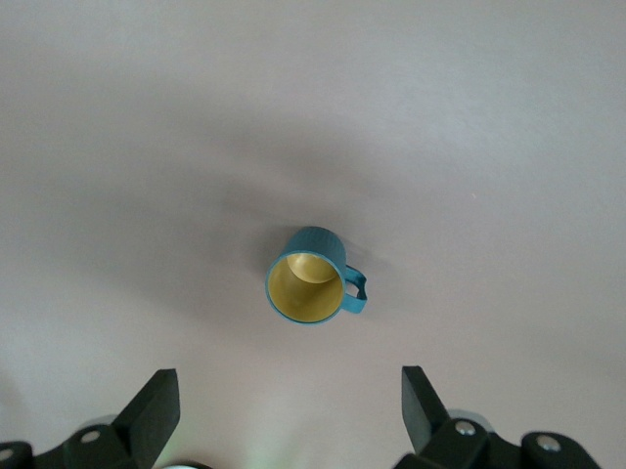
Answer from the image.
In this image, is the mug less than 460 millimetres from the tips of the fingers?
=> yes
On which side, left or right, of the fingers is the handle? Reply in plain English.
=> That's right.
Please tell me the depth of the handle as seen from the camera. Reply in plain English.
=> Estimated at 385 millimetres.
